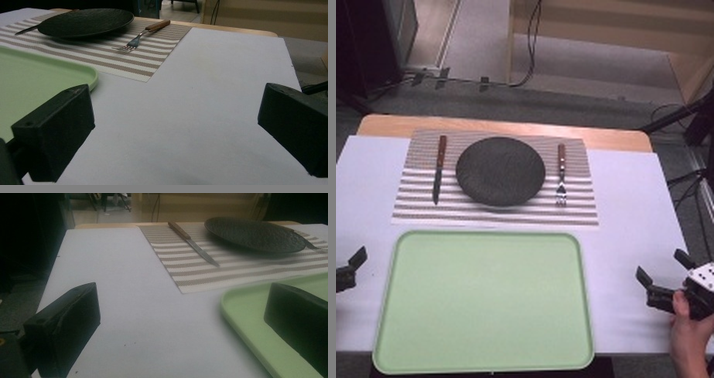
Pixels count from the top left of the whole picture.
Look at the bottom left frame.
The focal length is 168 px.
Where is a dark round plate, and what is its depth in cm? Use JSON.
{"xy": [255, 234], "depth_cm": 40.4}
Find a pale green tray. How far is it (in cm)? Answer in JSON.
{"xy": [247, 311], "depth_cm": 19.0}
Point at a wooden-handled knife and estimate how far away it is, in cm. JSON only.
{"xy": [193, 242], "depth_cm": 34.3}
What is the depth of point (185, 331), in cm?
16.4
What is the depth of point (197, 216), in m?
1.621
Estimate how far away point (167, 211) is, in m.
1.499
